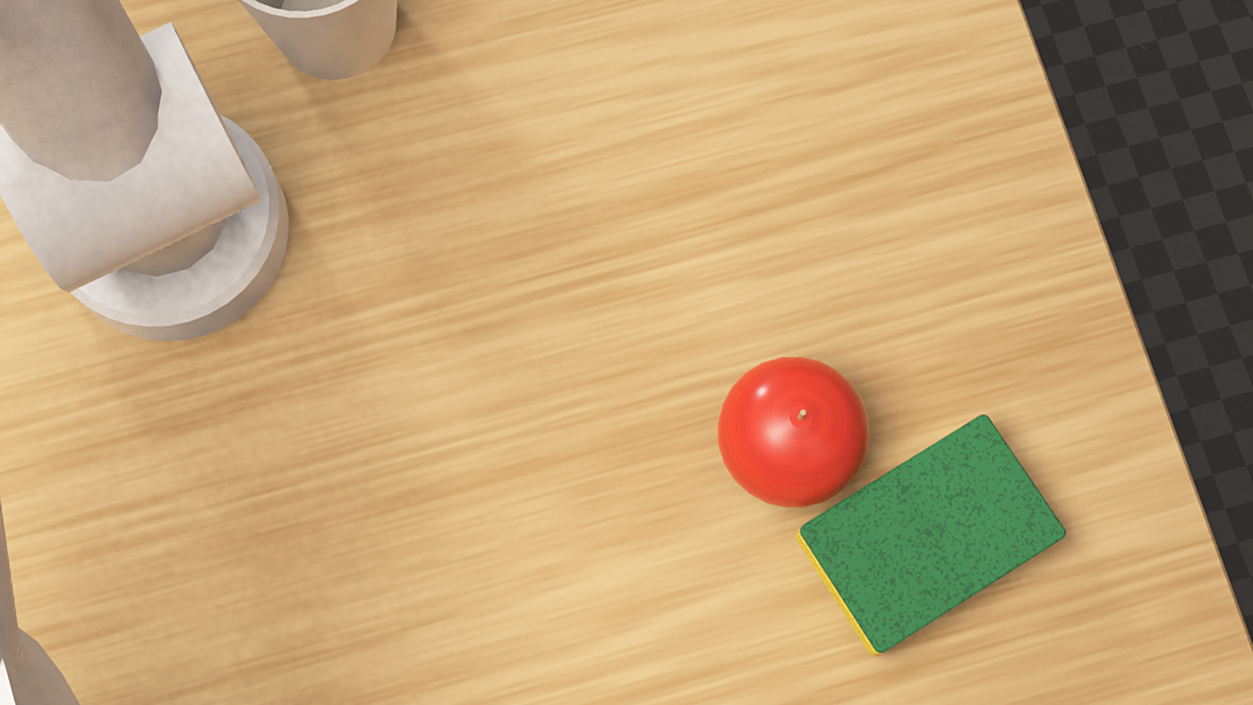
**Question:** what is distance of pixel (x=1032, y=518) to the camera
**Answer:** approximately 821 millimetres

**Question:** What's the distance to the sponge at (x=929, y=534) from the camera position?
**Answer:** approximately 819 millimetres

**Question:** How much distance separates the camera from pixel (x=153, y=295)?
**Answer:** approximately 831 millimetres

**Question:** How far does the camera sit from pixel (x=951, y=543)?
**Answer:** approximately 818 millimetres

**Question:** Using depth, how far is pixel (x=201, y=57) from the sponge at (x=929, y=534)?
**Answer:** approximately 431 millimetres

**Question:** Pixel (x=155, y=409) is how far from the camera?
**Answer:** approximately 853 millimetres

**Question:** i need the depth for pixel (x=201, y=57)
**Answer:** approximately 898 millimetres

**Question:** how far away is pixel (x=402, y=410) from the camera in this shot
**Answer:** approximately 855 millimetres

